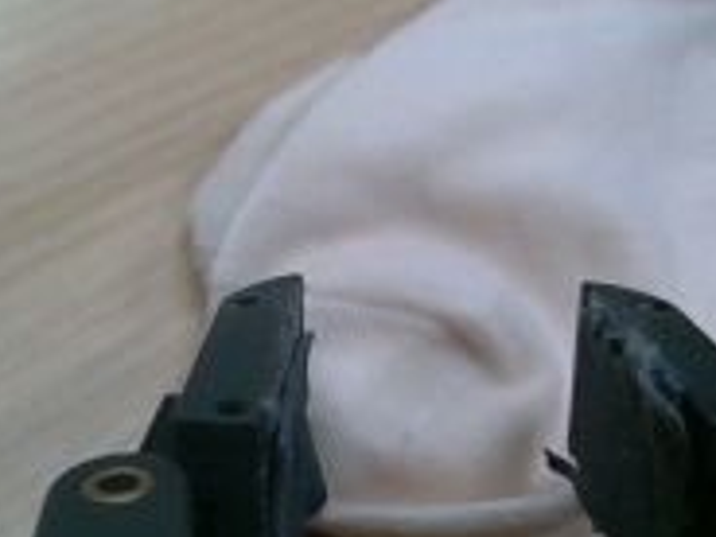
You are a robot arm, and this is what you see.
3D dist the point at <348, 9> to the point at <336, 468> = 10 cm
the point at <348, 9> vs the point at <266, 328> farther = The point at <348, 9>
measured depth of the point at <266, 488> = 7 cm
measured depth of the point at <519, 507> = 10 cm
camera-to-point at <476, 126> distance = 13 cm
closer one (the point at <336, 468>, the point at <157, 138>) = The point at <336, 468>
